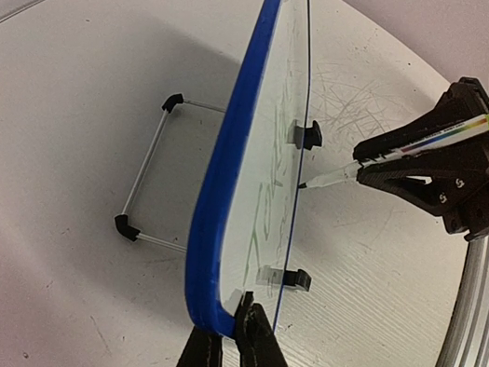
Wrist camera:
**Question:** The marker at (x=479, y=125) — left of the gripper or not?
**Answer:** No

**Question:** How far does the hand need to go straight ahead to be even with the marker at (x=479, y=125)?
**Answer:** Around 2.9 inches

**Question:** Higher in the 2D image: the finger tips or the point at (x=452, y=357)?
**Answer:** The finger tips

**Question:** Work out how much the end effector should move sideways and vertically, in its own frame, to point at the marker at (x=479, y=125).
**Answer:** Right 5.5 inches, then up 1.6 inches

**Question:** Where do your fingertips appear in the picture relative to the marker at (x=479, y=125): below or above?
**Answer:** Below

